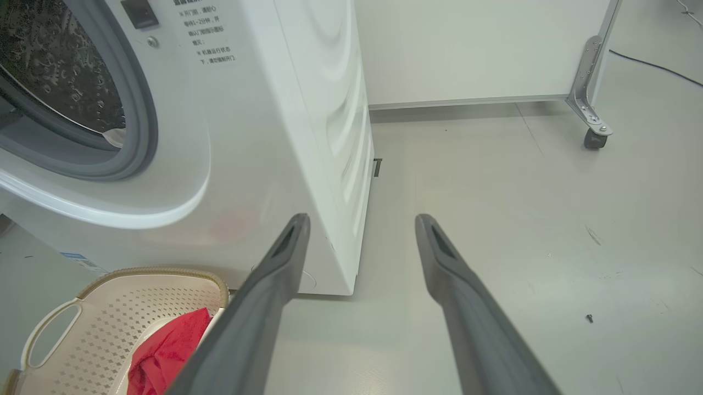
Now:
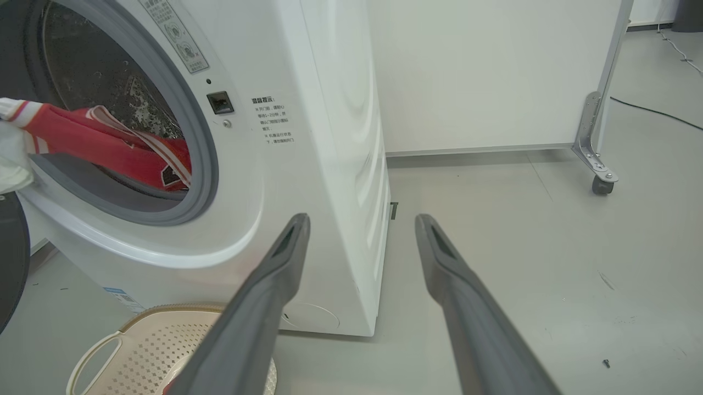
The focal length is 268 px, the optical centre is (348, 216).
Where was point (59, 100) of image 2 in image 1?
out of view
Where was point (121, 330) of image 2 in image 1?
[79, 297]
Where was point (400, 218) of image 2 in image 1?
[384, 175]
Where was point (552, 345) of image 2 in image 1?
[535, 301]
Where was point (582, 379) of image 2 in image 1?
[563, 334]
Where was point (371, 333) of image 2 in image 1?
[350, 292]
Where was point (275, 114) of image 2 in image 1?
[206, 20]
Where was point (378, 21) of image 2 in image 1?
out of view
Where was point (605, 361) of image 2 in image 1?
[588, 316]
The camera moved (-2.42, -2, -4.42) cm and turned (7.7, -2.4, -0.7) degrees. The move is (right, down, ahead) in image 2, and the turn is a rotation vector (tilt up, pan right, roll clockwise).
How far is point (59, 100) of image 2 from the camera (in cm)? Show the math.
Same point in image 1: out of view, so can't triangulate
Depth by eye ≈ 41.9 cm
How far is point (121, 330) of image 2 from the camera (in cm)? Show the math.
Same point in image 1: (79, 297)
Lens distortion: too large to triangulate
Depth by eye ≈ 48.7 cm
